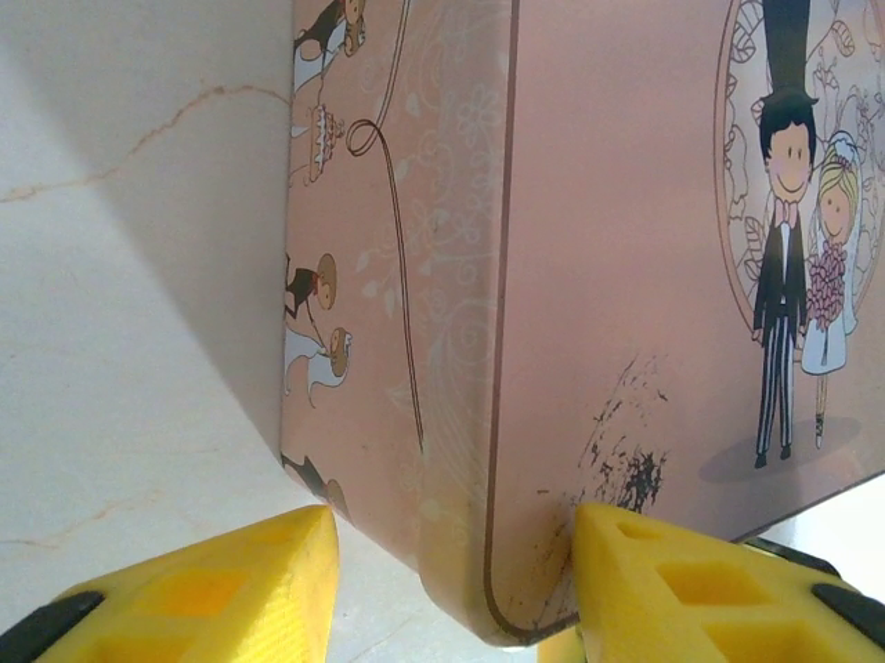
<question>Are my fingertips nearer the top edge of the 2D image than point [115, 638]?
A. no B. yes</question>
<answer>B</answer>
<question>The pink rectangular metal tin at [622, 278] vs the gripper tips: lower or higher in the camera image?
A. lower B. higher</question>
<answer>B</answer>
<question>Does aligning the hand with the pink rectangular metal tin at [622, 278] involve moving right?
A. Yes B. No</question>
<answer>A</answer>
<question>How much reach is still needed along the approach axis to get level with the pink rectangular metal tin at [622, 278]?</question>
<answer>25 millimeters</answer>
